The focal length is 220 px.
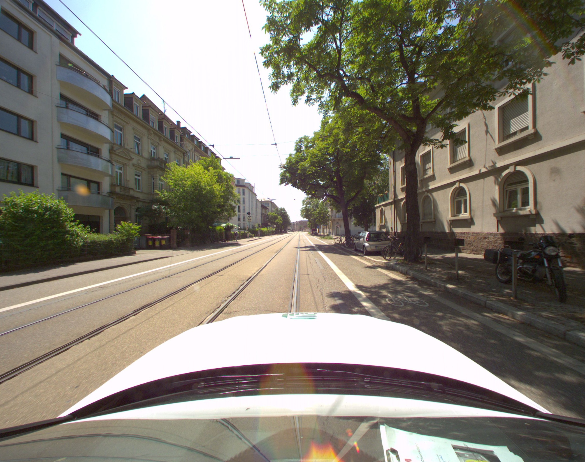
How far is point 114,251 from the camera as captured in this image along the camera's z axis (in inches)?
529

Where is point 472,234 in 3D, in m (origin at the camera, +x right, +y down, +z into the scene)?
(8.97, 0.23, 11.13)

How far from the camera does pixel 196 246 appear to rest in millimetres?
22046

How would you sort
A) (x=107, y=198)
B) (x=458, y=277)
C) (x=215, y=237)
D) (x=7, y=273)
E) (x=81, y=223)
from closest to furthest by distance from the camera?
(x=458, y=277), (x=7, y=273), (x=81, y=223), (x=107, y=198), (x=215, y=237)

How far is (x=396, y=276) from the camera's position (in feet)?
23.3

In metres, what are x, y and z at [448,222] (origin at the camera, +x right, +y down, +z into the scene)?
(9.06, -0.42, 13.09)

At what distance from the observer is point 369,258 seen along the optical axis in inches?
460

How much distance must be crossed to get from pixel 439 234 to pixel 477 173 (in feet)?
14.0

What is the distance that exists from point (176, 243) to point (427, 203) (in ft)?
68.0

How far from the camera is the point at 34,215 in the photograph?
9.20 metres

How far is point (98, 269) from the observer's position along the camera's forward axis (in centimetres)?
932

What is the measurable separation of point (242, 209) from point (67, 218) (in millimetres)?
59378

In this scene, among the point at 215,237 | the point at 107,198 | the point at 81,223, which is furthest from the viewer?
the point at 215,237

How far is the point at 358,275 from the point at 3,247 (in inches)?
532

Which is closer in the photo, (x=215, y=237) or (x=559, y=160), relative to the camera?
(x=559, y=160)

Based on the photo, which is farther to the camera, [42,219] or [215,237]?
[215,237]

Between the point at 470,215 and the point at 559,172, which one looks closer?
the point at 559,172

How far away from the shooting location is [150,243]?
18.7 meters

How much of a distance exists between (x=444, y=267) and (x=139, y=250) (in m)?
20.0

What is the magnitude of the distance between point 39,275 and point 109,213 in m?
14.7

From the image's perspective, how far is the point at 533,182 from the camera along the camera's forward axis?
8249 mm

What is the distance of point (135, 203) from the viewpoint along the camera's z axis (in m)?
22.9

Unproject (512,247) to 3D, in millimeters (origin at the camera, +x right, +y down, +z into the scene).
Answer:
(5476, 447, 5556)
